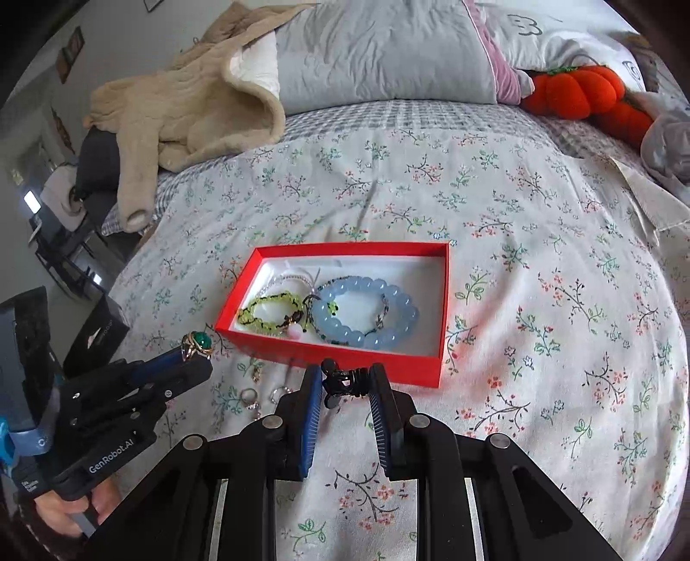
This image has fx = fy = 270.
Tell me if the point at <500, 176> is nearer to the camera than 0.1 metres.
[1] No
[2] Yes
[1]
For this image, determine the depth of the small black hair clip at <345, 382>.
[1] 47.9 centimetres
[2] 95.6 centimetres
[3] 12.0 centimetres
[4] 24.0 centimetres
[3]
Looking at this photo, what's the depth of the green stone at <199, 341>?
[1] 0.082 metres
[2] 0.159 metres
[2]
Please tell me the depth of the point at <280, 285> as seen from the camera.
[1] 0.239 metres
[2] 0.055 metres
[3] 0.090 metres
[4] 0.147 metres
[1]
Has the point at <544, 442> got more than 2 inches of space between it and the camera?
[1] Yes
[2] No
[1]
